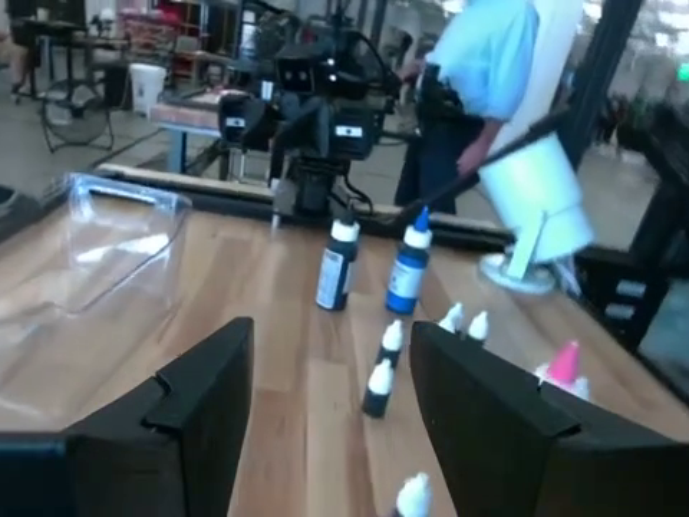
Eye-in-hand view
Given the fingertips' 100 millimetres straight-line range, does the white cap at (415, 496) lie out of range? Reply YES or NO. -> YES.
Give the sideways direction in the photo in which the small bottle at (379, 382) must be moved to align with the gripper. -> Left.
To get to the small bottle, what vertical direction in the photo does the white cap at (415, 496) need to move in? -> Up.
